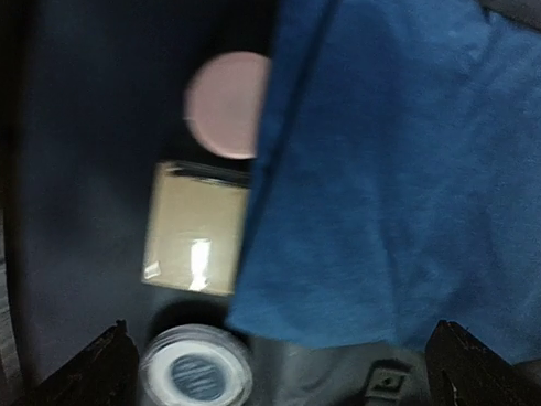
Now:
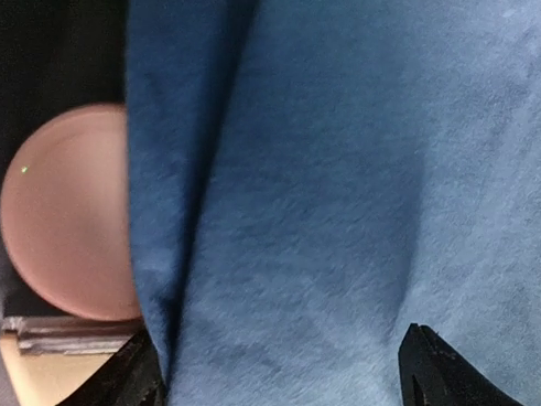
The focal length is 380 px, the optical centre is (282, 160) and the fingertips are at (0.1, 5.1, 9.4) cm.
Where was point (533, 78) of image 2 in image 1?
[476, 72]
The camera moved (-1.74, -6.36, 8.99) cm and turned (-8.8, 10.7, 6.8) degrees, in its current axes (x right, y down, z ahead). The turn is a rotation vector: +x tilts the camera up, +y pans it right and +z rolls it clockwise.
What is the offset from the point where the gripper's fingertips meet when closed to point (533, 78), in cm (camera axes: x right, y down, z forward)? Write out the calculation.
Same point in image 1: (476, 72)
Lens distortion: noticeable, but triangulation still works here
Corrected for the turn = (476, 72) rotated by (8.8, -10.7, -6.8) degrees = (386, -2)
Parallax in x = 386 − 533 = -147 px
Pixels from centre = 386 − 282 = 104 px
Depth = (focal length × move right − pixels from centre × move ahead) / parallax = (380 × (-1.74) − 104 × 8.99) / (-147) = (-661.2 − 934.96) / (-147) = -1596.16 / (-147) = 10.9 cm
Right of the camera ≈ 8.6 cm
Down from the camera ≈ -2.8 cm
From the fingertips = (right, down, depth) − fingertips = (8.6, -2.8, 10.9) − (0.1, 5.1, 9.4) = (8.5, -7.9, 1.5) cm
Between the fingers? no
